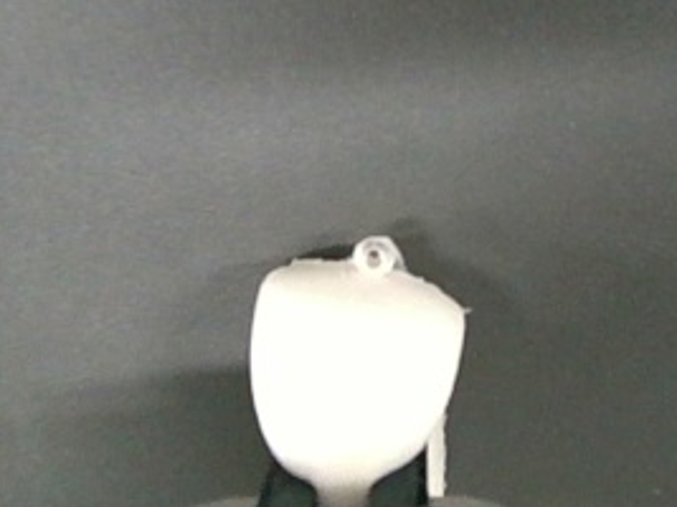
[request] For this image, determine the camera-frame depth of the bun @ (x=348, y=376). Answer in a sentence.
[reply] Seen from the camera, the bun @ (x=348, y=376) lies at a depth of 14.5 cm.
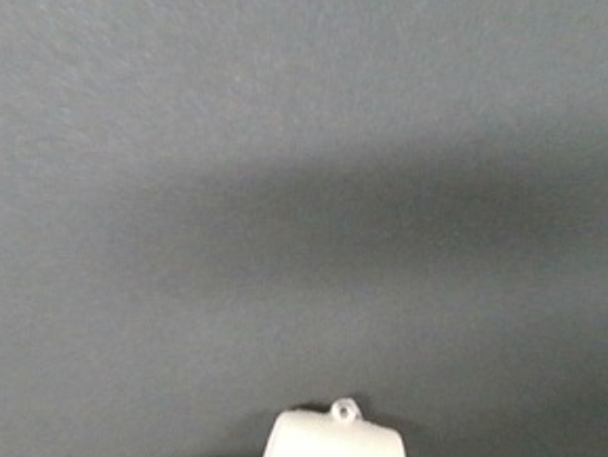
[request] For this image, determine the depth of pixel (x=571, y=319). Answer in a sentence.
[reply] Seen from the camera, pixel (x=571, y=319) lies at a depth of 20.9 cm.
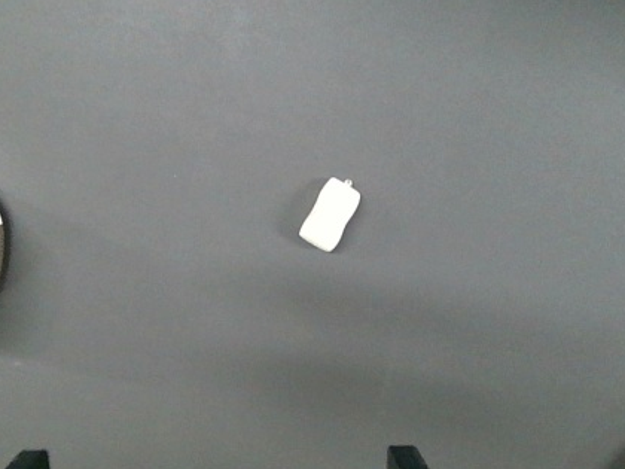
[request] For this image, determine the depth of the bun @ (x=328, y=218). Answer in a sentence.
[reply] Seen from the camera, the bun @ (x=328, y=218) lies at a depth of 53.1 cm.
